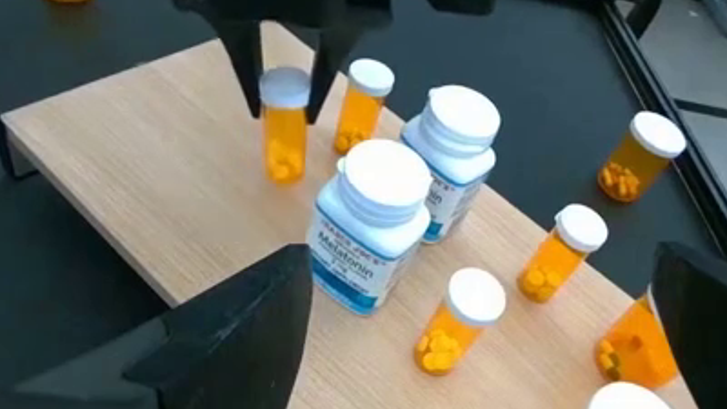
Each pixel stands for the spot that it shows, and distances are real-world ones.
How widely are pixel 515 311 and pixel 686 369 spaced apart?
0.793ft

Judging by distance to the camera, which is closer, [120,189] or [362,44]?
[120,189]

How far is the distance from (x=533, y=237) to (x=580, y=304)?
5.1 centimetres

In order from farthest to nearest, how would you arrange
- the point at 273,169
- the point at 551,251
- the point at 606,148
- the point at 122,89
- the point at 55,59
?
the point at 606,148
the point at 55,59
the point at 122,89
the point at 273,169
the point at 551,251

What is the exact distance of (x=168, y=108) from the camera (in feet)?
1.205

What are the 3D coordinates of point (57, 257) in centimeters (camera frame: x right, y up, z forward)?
(-16.8, -2.8, 34.5)

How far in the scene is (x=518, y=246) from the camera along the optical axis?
361 mm

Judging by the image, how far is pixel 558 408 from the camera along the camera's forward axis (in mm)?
298

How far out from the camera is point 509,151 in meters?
0.486

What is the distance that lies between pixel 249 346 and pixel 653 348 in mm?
260

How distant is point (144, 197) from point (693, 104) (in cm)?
249.2

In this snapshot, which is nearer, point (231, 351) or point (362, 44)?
point (231, 351)

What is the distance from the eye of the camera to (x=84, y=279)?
0.340 m

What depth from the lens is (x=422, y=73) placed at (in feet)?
1.728

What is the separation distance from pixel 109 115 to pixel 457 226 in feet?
0.698

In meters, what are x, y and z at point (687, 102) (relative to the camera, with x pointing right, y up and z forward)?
(1.345, 0.420, 2.287)

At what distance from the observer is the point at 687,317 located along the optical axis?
91mm

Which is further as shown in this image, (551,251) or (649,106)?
(649,106)

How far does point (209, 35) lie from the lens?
49.2cm

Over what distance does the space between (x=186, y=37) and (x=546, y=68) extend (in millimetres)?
344

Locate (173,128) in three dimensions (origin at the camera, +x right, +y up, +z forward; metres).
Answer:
(-0.111, 0.046, 0.359)

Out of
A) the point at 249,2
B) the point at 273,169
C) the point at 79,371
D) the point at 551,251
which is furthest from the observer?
the point at 273,169

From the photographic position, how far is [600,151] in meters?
0.516
